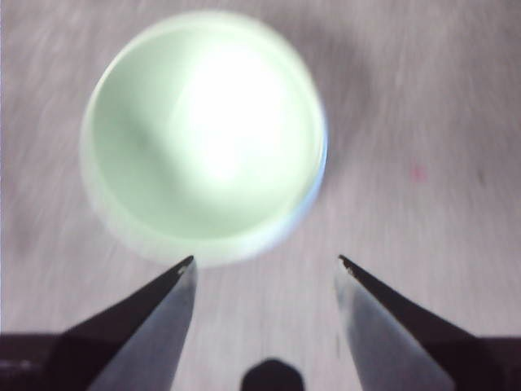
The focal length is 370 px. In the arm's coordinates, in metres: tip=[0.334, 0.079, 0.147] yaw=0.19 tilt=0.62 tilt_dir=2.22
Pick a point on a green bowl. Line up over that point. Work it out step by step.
Green bowl: pixel (203, 147)
Going straight down, the gripper lands at: (322, 263)
Offset right in the picture ≈ -0.090 m
Offset up in the picture ≈ 0.089 m
Picture right, in the arm's axes = (cos(yaw), sin(yaw)) = (cos(0.19), sin(0.19)) = (0.982, 0.189)
Picture up, in the arm's axes = (-sin(yaw), cos(yaw)) = (-0.189, 0.982)
Move = offset right × picture right + offset up × picture up = -0.090 × (0.982, 0.189) + 0.089 × (-0.189, 0.982) = (-0.105, 0.070) m
Target = tip + move = (0.334, 0.079) + (-0.105, 0.070) = (0.229, 0.149) m
Length of the move = √((-0.105)² + 0.070²) = 0.126 m
Already lined up (within 0.02 m)? 0.126 ≥ 0.02, so no
